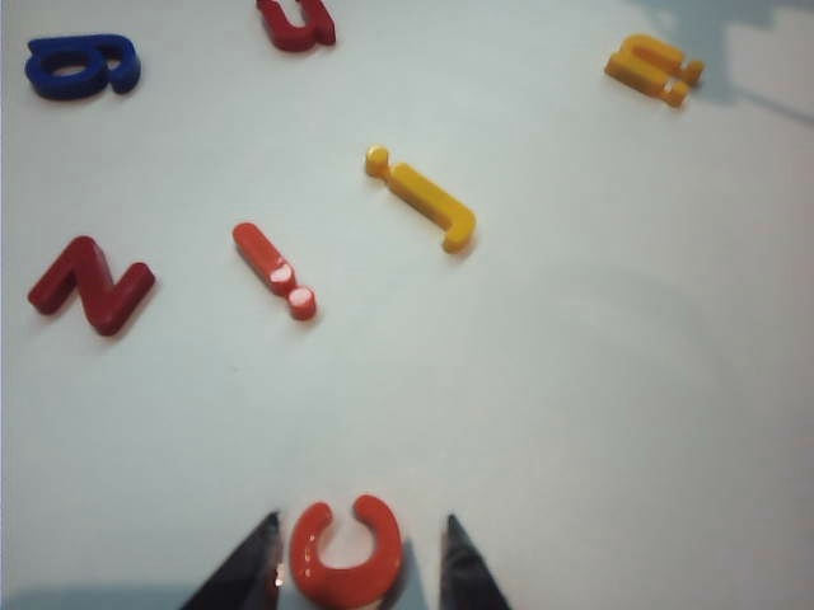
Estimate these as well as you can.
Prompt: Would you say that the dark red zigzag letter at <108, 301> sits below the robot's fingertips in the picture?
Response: No

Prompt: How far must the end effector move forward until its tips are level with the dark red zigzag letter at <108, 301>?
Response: 6.0 centimeters

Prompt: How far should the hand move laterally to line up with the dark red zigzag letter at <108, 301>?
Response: Left 6.7 centimeters

